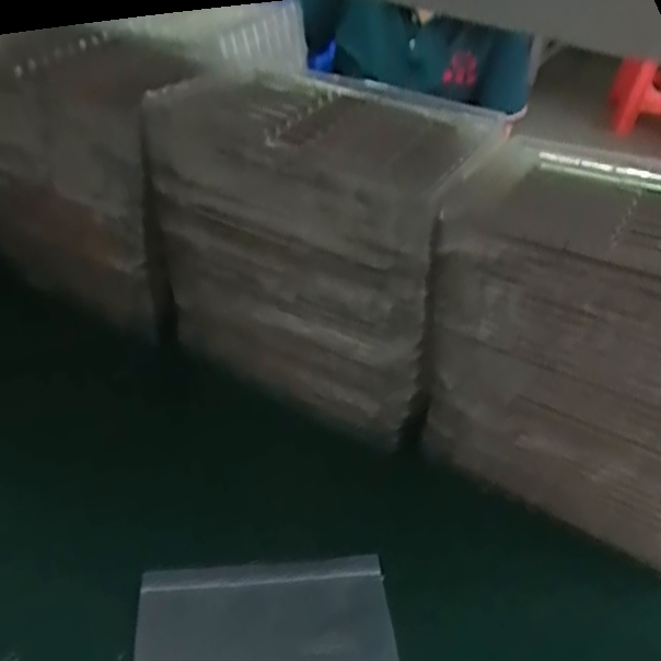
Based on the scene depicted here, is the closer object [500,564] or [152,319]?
[500,564]

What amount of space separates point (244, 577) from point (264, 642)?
0.183ft

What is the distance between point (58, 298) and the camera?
761 millimetres

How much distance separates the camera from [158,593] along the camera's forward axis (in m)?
0.555

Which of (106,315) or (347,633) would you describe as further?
(106,315)

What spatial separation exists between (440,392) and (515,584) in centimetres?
18.5

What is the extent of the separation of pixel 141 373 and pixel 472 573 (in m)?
0.436

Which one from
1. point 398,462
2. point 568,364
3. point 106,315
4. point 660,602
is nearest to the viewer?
point 568,364

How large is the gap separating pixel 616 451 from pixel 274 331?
0.314m

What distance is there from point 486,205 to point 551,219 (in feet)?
0.157

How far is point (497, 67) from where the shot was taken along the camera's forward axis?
1.125m

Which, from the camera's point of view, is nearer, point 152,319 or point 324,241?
point 324,241

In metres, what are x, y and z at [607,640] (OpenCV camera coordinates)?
(0.233, 0.261, 0.583)

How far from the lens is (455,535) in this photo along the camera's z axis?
2.184ft

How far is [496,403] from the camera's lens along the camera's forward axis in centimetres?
59.2

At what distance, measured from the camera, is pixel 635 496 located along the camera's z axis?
55.8cm

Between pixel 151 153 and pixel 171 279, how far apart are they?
0.412 ft

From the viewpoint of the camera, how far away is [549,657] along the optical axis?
1.933ft

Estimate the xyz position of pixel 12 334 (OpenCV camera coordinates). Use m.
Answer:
(-0.373, 0.004, 0.813)

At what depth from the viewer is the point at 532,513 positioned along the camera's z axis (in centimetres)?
62.8

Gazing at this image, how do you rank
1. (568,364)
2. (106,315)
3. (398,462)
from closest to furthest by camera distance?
(568,364)
(398,462)
(106,315)

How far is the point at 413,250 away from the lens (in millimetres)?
524

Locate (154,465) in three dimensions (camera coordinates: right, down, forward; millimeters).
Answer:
(-225, 173, 886)
